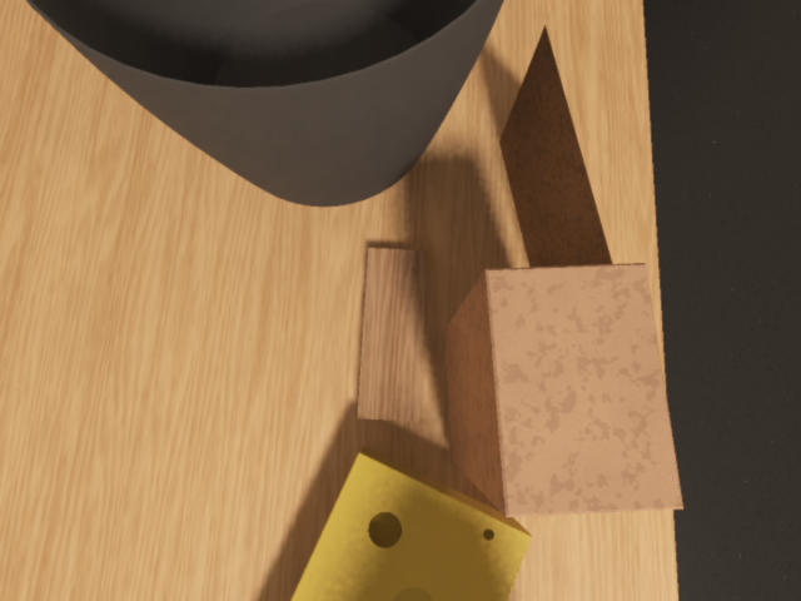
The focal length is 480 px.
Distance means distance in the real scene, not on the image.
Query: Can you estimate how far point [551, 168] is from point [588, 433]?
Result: 14cm.
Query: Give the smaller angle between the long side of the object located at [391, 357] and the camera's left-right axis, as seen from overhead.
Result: 87 degrees.
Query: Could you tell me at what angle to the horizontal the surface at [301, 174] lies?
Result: 80 degrees.
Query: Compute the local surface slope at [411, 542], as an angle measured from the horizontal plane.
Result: 0 degrees.
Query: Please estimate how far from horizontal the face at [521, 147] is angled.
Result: 90 degrees.
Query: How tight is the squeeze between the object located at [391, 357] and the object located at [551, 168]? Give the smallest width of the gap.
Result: 6cm.
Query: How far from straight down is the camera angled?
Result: 12 degrees.
